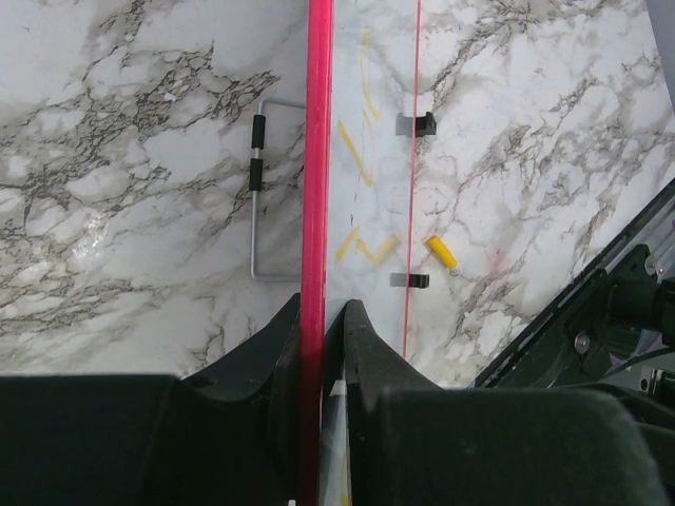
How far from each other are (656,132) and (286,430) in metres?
0.737

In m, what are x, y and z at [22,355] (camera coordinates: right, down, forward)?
(-0.219, 0.067, 0.281)

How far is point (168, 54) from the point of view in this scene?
1.014 feet

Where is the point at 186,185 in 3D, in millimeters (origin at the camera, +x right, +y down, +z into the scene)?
(-120, -57, 321)

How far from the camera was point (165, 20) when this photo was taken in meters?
0.307

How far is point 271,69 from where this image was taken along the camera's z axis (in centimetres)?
34.4

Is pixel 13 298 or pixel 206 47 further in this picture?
pixel 206 47

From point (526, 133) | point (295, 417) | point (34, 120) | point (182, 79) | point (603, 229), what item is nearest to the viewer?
point (295, 417)

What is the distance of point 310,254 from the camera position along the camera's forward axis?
0.105 m

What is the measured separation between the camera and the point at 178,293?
323mm

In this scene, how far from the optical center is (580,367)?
55.1 centimetres

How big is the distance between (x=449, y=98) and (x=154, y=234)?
319mm

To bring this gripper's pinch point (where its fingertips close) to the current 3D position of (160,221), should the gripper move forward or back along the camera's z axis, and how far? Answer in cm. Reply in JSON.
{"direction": "forward", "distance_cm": 16.5}

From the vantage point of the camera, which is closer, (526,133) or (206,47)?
(206,47)

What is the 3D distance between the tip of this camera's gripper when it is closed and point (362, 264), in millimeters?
29

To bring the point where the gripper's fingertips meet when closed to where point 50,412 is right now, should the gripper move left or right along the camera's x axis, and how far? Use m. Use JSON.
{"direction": "left", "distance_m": 0.017}

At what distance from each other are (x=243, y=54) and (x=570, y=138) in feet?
1.359

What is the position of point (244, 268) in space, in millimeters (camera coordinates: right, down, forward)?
(-80, 9, 345)

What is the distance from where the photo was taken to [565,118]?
51.3 cm

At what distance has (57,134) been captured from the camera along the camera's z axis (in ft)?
0.926

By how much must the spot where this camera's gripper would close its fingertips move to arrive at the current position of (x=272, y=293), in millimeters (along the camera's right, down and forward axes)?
(-52, 12, 208)

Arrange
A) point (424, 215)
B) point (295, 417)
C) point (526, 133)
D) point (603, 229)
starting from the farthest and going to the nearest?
point (603, 229)
point (526, 133)
point (424, 215)
point (295, 417)

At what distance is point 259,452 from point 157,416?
0.109 feet

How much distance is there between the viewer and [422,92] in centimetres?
41.5

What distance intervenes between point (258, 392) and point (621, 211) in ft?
2.164

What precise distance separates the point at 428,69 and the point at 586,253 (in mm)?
331
